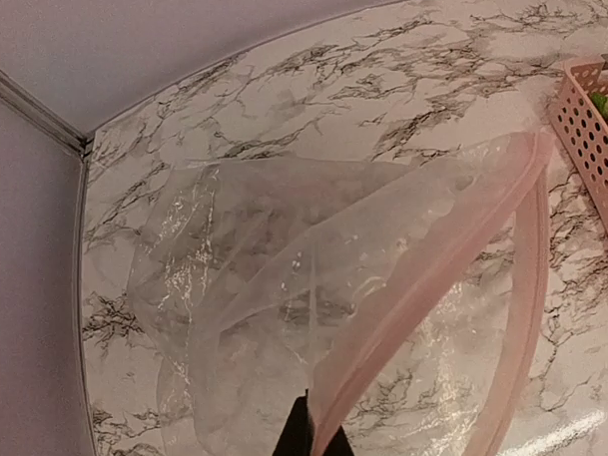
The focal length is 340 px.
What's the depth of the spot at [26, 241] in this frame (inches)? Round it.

16

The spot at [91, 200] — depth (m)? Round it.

0.45

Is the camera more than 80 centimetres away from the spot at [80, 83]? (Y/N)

N

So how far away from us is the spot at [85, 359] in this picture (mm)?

363

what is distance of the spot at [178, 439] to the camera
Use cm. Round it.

29

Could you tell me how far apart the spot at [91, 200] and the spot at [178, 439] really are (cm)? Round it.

37

